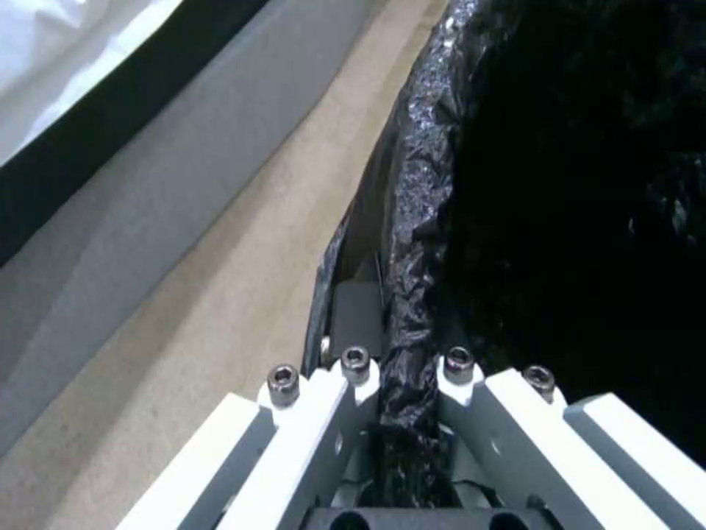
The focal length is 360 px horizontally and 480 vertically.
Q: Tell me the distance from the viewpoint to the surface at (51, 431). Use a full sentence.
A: The distance from the camera to the surface at (51, 431) is 485 millimetres.
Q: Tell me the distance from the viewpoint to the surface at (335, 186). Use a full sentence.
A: The distance from the camera to the surface at (335, 186) is 657 millimetres.
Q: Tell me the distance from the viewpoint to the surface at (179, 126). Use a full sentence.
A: The distance from the camera to the surface at (179, 126) is 540 millimetres.
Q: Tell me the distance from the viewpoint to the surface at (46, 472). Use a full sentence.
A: The distance from the camera to the surface at (46, 472) is 458 millimetres.
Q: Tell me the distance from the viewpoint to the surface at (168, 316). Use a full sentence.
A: The distance from the camera to the surface at (168, 316) is 559 millimetres.
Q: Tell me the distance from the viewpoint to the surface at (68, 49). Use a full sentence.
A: The distance from the camera to the surface at (68, 49) is 337 millimetres.
